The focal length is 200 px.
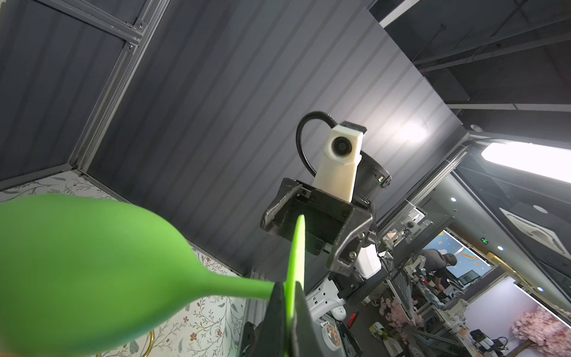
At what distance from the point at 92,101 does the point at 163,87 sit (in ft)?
0.67

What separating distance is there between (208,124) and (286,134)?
10.40 inches

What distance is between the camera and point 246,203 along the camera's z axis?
0.76 m

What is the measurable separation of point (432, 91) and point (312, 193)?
0.68m

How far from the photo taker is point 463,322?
2338 mm

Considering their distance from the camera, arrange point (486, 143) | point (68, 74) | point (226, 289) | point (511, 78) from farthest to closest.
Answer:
1. point (511, 78)
2. point (486, 143)
3. point (68, 74)
4. point (226, 289)

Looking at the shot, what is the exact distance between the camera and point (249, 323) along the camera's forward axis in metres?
0.64

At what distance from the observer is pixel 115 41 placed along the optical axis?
54.8 centimetres

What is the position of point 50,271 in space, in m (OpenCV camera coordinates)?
(-0.099, 0.036, 0.083)

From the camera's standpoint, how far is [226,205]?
0.76 meters

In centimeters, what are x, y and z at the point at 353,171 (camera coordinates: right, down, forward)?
(7.6, -0.8, 22.6)

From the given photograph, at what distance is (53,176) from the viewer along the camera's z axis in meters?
0.59

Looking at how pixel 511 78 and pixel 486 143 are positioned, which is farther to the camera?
pixel 511 78

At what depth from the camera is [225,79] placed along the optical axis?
2.084ft

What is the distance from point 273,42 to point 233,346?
0.85 metres

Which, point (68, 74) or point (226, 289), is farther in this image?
point (68, 74)

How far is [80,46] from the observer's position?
0.48 metres

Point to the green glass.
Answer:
[92, 266]
